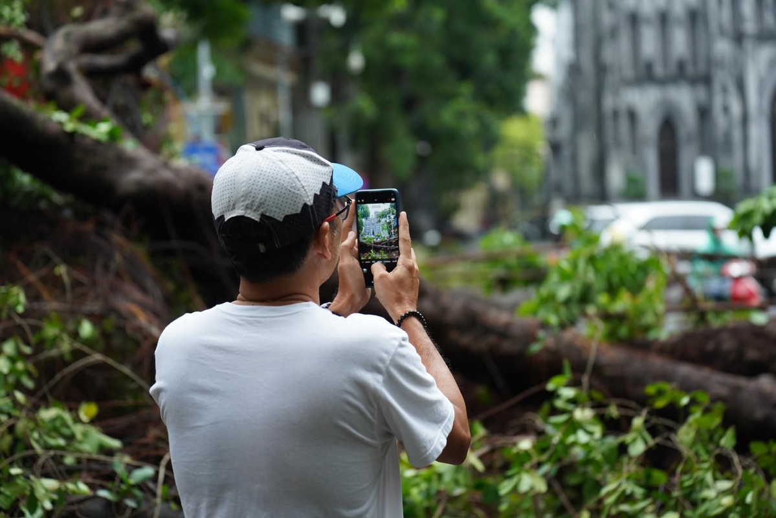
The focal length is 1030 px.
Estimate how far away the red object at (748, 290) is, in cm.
946.9
